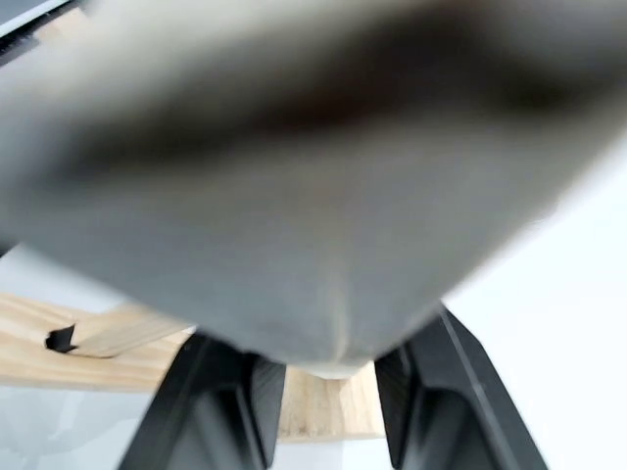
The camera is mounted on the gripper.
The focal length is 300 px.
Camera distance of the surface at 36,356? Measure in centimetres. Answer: Approx. 14.3 cm
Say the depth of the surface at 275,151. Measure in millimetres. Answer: Approx. 36 mm
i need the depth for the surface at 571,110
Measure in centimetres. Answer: Approx. 3.2 cm
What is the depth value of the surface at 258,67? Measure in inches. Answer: Approx. 1.3 in
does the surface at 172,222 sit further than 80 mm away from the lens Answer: No
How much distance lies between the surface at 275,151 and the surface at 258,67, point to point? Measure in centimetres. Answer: Approx. 0.9 cm
